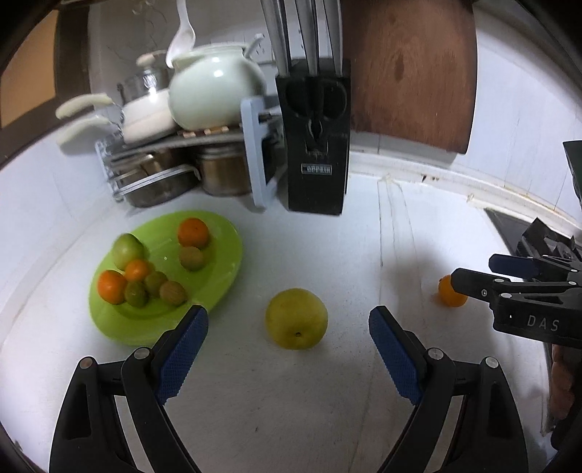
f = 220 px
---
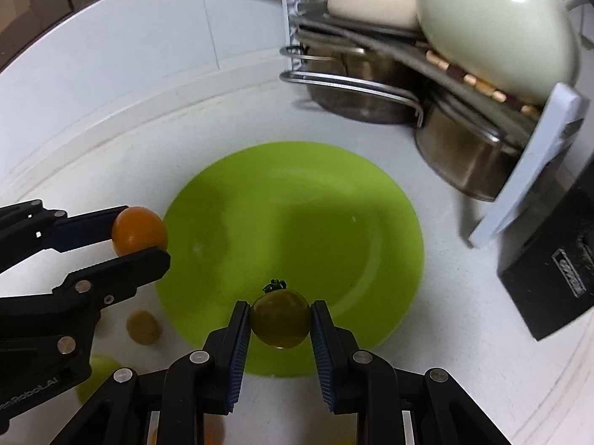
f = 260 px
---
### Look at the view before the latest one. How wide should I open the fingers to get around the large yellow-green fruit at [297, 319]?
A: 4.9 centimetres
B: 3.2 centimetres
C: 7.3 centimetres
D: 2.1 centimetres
A

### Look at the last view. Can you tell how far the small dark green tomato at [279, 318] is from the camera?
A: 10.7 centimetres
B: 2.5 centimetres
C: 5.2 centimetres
A

